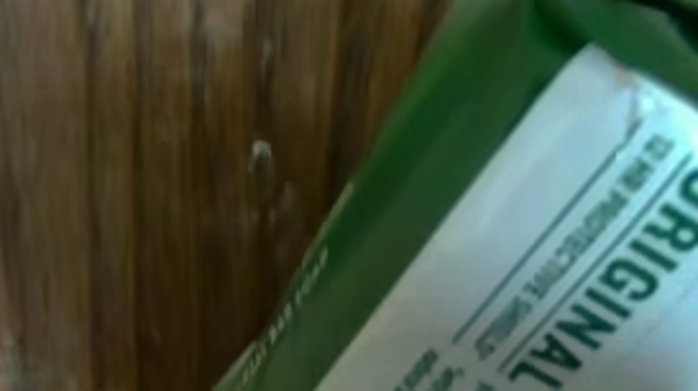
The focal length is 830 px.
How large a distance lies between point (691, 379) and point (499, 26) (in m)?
0.03

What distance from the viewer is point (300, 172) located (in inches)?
3.08

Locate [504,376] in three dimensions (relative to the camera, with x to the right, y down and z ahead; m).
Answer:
(0.010, 0.012, 0.052)

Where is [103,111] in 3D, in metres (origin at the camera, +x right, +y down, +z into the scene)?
(-0.022, -0.008, 0.078)

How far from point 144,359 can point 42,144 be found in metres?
0.03

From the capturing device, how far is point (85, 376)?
0.10 m

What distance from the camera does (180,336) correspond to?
92 mm

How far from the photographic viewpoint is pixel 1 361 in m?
0.10

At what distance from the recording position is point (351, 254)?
5.7 centimetres

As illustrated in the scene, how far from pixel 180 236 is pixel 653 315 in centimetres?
5.1

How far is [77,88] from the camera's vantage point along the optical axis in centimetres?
7.7

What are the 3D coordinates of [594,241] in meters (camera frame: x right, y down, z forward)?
(0.014, 0.003, 0.046)

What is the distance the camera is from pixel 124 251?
0.09m

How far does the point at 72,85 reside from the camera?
0.08 m

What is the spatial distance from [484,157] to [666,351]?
1.7 cm

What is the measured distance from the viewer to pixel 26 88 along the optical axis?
7.8 cm

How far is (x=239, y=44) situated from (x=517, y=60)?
1.27 inches
